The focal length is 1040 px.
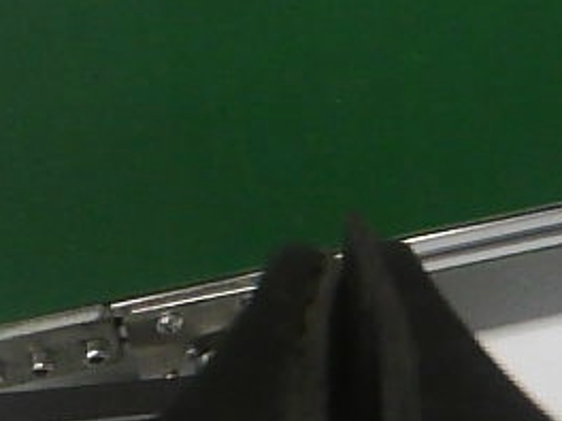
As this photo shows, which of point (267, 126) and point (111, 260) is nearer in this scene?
point (111, 260)

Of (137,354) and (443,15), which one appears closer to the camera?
(137,354)

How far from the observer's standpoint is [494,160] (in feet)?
1.042

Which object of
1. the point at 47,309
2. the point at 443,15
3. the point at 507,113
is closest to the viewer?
the point at 47,309

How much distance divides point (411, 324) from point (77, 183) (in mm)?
238

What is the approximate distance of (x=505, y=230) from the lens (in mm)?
309

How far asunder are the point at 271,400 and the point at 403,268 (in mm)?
31

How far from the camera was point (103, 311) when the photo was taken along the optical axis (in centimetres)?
29.9

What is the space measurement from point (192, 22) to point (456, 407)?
28.9 centimetres

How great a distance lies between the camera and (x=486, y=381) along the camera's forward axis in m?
0.087

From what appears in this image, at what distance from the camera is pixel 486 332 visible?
36.5cm

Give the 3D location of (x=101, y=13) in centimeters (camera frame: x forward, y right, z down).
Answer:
(36.3, -6.3, -6.9)

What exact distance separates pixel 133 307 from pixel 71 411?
3.2 cm

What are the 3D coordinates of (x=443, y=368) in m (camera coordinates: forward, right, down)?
(0.090, 0.014, 0.013)

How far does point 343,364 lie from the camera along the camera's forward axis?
0.114 m

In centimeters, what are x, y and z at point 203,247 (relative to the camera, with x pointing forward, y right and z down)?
(30.9, -2.2, 1.1)

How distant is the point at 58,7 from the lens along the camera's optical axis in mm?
365

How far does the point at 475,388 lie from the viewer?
86 millimetres

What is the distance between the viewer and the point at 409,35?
0.348m

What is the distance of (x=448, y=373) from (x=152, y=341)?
0.226 metres

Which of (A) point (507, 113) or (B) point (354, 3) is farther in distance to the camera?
(B) point (354, 3)

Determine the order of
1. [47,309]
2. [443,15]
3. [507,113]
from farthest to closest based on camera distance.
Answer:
[443,15], [507,113], [47,309]

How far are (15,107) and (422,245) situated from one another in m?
0.139
